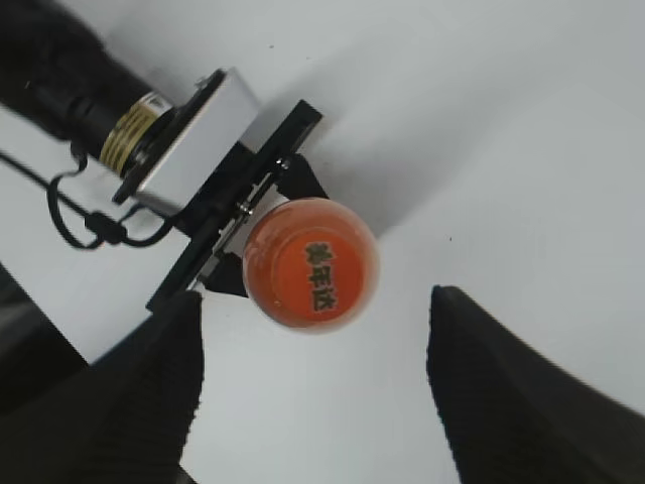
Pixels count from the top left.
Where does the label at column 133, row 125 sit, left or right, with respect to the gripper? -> Should be left.
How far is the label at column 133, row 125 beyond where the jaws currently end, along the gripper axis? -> 18.1cm or so.
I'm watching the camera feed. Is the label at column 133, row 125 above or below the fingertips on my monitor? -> In the picture, the label at column 133, row 125 is above the fingertips.
